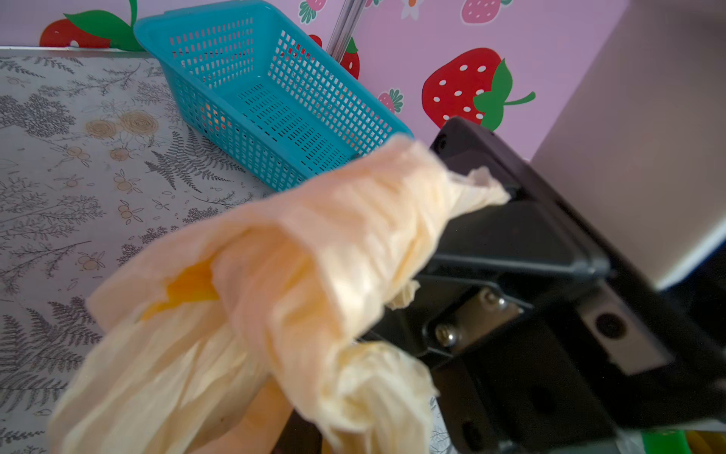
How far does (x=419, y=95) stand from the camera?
60.9cm

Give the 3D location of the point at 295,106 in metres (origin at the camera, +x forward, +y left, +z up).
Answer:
(0.504, 0.114, 0.246)

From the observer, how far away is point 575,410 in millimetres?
68

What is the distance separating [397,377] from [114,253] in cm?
33.7

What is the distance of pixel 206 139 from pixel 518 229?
0.436 metres

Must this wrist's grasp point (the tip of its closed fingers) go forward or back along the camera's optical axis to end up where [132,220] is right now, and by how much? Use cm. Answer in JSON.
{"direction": "forward", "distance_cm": 19.7}

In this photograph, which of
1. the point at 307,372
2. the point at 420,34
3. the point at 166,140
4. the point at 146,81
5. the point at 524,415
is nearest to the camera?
the point at 307,372

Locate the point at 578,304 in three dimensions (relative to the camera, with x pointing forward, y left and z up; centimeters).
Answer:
(7.1, -6.3, -1.7)

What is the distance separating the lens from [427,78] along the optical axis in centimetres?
58.2

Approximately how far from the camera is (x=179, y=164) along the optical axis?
0.346 meters

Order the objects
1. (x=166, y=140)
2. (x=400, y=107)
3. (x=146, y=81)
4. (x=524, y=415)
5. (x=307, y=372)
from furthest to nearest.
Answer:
(x=400, y=107) → (x=146, y=81) → (x=166, y=140) → (x=524, y=415) → (x=307, y=372)

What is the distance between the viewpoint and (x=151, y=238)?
0.959ft

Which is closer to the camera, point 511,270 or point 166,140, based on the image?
point 511,270

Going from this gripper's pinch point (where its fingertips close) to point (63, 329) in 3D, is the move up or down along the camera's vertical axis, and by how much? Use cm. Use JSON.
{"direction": "down", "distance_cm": 2.5}

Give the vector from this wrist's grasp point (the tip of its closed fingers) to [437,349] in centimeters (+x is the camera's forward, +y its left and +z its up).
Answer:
(-0.7, -3.0, 1.5)

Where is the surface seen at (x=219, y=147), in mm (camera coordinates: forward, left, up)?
(387, 203, 130)

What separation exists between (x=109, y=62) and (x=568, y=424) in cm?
57.5

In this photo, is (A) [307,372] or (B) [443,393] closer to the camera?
(A) [307,372]

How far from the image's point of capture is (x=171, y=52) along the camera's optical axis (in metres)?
0.324

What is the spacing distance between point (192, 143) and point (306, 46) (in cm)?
25.6

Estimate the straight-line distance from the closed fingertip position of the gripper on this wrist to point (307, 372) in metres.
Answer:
0.054

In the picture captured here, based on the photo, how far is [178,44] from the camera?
0.328 m

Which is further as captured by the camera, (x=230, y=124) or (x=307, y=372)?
(x=230, y=124)

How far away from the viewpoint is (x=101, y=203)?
28.4 cm

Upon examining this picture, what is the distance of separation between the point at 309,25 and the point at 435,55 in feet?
0.978

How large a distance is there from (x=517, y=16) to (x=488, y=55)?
6.3 cm

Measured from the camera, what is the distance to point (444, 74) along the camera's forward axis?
558 mm
